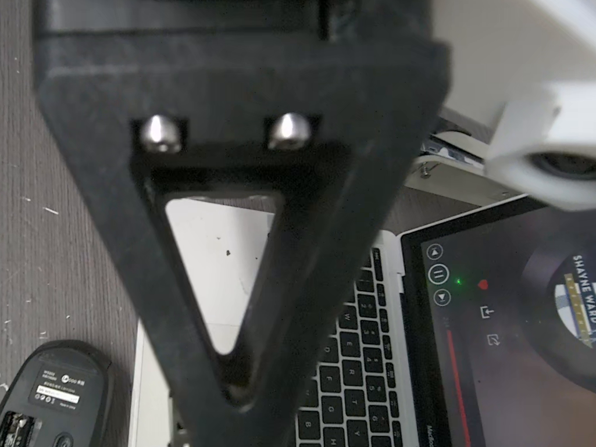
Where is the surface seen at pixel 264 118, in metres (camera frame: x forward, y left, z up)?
(0.063, 0.006, 0.015)

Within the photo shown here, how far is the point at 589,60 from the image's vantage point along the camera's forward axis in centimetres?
9.2

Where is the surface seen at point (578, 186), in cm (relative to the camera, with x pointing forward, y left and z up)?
(11.3, -6.4, 0.8)

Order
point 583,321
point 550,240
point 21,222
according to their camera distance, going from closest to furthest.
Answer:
point 21,222 < point 583,321 < point 550,240

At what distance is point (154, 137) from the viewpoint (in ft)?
0.196

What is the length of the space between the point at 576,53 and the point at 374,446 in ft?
0.862

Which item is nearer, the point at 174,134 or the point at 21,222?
the point at 174,134

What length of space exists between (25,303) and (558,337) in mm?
324

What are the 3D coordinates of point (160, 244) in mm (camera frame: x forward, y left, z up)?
(65, 24, -3)

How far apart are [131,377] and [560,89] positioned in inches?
9.16

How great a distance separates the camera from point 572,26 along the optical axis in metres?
0.087

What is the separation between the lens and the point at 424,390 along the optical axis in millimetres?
314

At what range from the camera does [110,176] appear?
0.059 metres

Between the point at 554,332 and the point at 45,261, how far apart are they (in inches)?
12.48

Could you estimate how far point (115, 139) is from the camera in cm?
5.7

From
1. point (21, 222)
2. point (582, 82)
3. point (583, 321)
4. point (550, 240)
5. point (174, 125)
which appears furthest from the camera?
point (550, 240)

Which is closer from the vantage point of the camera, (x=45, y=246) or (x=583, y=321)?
(x=45, y=246)

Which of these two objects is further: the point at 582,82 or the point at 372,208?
the point at 582,82

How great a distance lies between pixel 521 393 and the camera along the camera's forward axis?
0.276 metres

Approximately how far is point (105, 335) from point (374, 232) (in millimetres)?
214

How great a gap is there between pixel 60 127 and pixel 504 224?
1.005ft

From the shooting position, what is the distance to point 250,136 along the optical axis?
64 millimetres

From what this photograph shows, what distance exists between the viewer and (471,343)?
30.2cm
